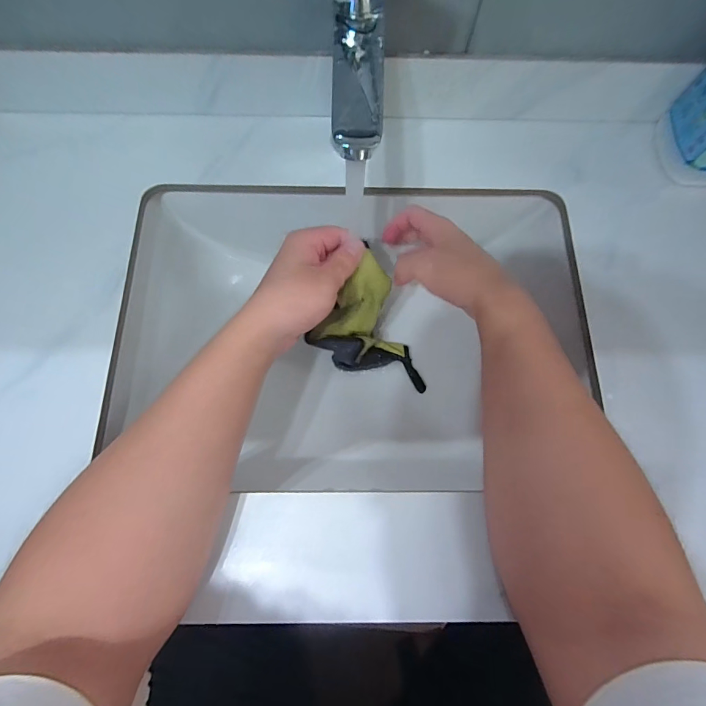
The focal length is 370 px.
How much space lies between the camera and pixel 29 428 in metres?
0.329

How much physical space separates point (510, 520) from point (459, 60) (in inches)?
16.22

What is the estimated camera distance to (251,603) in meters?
0.280

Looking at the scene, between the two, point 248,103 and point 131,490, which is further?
point 248,103

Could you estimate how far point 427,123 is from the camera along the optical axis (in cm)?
40.8

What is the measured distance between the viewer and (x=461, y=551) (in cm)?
29.1

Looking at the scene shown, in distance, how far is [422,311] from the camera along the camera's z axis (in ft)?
1.603

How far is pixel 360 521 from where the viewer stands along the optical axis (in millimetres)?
301

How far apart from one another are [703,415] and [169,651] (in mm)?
676

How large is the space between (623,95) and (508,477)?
42.0cm

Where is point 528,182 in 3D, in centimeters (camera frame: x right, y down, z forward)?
(19.2, -18.6, 40.1)

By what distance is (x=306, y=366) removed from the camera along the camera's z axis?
0.466 m

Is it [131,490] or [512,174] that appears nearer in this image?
[131,490]

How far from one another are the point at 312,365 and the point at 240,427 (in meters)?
0.188

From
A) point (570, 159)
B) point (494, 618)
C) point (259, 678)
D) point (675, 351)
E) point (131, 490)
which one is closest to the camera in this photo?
point (131, 490)

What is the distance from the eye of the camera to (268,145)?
0.407m

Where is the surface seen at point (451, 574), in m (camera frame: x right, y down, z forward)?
(0.077, 0.174, 0.286)

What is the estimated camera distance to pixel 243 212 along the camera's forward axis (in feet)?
1.506

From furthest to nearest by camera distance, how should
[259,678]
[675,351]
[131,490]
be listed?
[259,678], [675,351], [131,490]

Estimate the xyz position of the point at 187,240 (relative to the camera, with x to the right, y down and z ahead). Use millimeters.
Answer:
(-193, -131, 427)

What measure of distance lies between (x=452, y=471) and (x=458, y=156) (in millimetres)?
332

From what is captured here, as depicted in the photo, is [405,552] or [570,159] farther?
[570,159]

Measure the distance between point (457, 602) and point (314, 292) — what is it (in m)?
0.266
